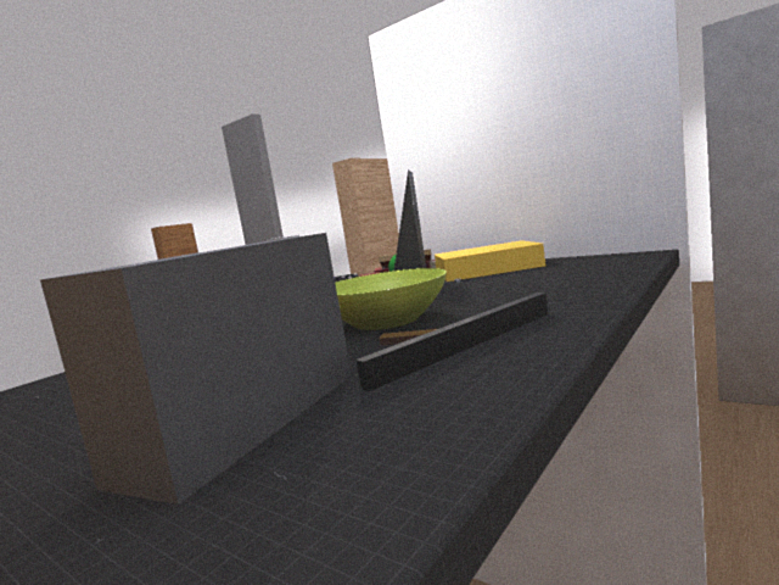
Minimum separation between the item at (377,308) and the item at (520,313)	8.7 cm
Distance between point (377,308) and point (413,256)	28.7 cm
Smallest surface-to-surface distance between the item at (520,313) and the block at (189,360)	2.5 cm
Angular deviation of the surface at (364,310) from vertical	37 degrees
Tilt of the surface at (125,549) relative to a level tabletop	0 degrees
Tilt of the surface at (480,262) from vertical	0 degrees
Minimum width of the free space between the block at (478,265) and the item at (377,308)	19.1 cm
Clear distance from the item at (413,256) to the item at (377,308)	13.5 cm
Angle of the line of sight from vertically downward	81 degrees
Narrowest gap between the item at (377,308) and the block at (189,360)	10.3 cm
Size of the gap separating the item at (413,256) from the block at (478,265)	2.7 cm
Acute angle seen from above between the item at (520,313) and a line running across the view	39 degrees
